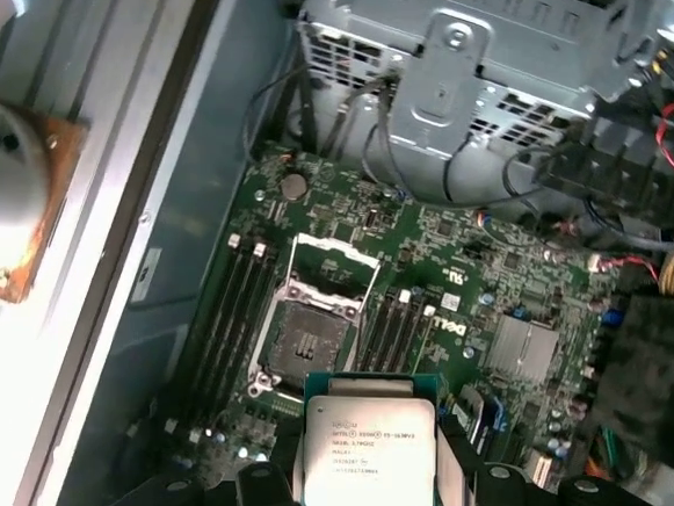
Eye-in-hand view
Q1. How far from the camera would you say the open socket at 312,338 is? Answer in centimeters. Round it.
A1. 36 cm.

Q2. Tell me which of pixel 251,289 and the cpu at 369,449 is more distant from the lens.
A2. Pixel 251,289.

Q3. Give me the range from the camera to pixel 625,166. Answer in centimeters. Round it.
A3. 29 cm.

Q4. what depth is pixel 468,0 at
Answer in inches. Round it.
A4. 11 in.

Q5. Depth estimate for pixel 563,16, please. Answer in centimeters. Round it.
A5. 28 cm.

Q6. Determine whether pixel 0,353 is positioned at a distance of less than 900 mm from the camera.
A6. Yes.

